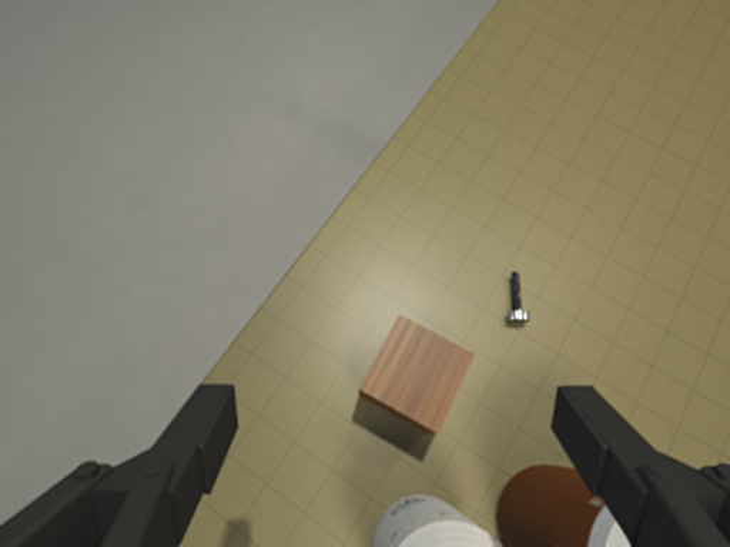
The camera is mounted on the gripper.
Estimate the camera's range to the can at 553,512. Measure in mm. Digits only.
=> 205
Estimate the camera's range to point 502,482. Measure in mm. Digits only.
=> 284
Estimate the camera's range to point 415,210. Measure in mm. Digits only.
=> 349
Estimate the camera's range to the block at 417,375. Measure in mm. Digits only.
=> 256
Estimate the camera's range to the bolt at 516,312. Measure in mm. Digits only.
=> 308
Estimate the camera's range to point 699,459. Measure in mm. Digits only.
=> 291
